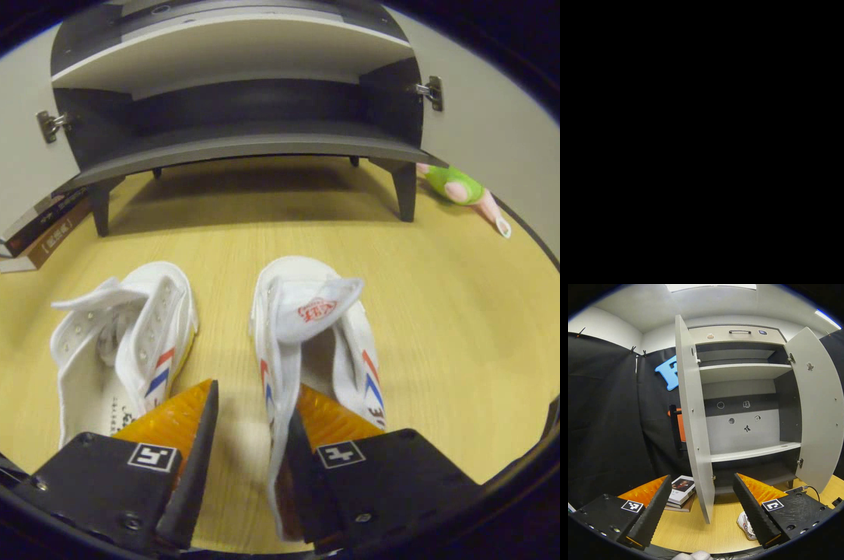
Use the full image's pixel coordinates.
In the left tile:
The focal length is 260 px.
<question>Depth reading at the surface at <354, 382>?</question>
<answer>0.126 meters</answer>
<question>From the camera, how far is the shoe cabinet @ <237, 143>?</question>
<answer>0.225 meters</answer>
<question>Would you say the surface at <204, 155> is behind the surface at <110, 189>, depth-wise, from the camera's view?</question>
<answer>no</answer>
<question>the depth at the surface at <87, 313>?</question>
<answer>0.122 meters</answer>
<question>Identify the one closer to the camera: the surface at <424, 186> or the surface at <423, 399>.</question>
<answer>the surface at <423, 399></answer>
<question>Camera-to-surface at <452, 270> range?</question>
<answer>0.258 meters</answer>
